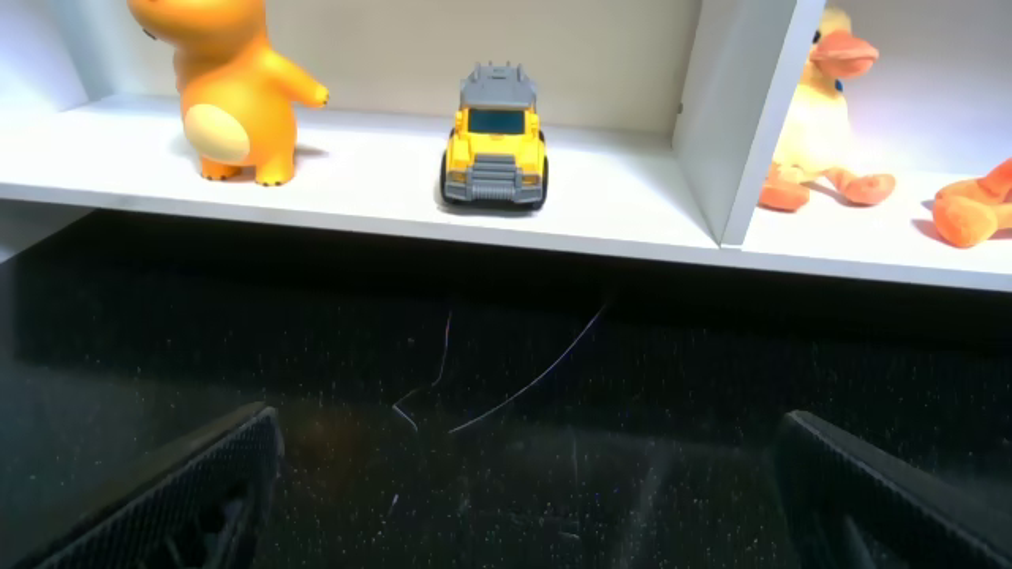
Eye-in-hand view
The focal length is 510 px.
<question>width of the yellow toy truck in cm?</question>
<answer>Around 5.3 centimeters, I'd say.</answer>
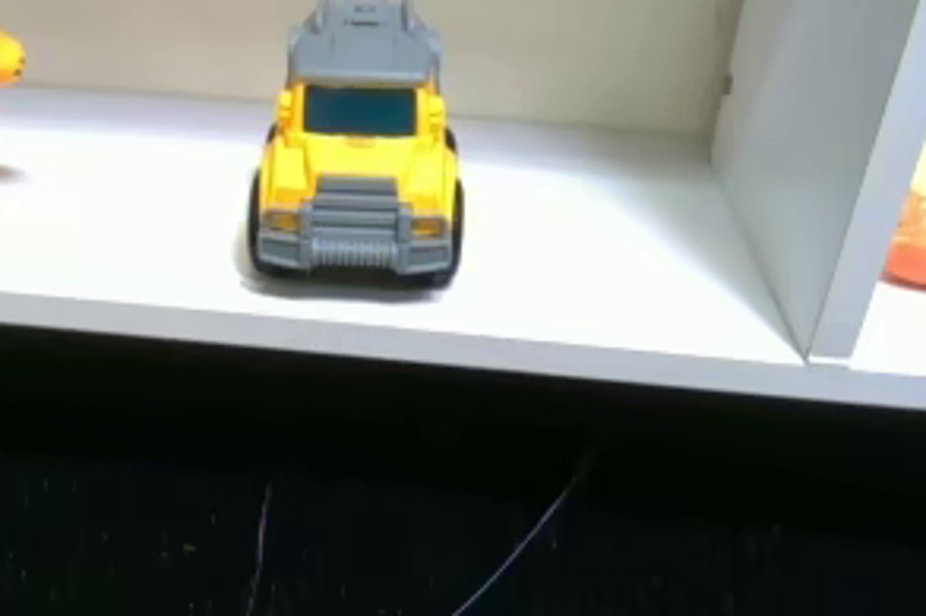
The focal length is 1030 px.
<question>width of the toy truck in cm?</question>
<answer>Around 5.3 centimeters, I'd say.</answer>
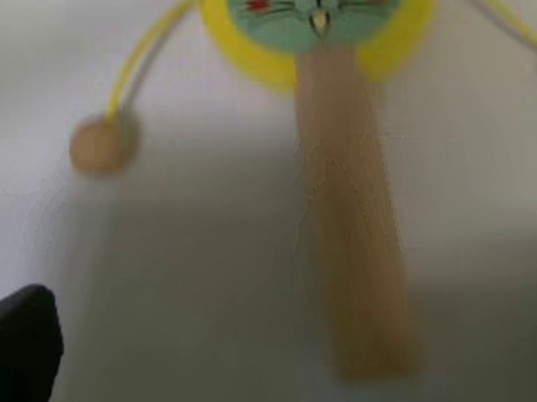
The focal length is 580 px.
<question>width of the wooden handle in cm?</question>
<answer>Around 1.5 centimeters, I'd say.</answer>
